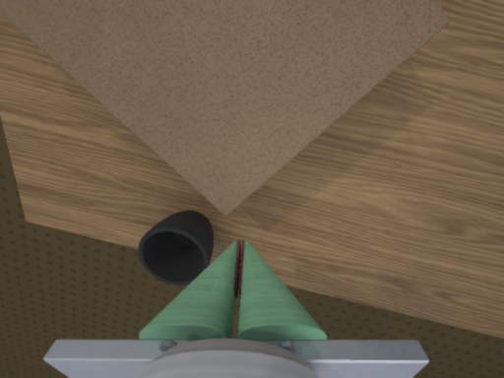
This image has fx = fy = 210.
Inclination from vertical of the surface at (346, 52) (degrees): 90°
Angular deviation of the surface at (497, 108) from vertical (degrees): 90°
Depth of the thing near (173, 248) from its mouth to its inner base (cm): 3.5 cm
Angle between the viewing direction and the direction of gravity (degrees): 23°
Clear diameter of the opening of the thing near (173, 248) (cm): 4.6 cm
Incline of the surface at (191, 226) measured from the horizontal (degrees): 86°
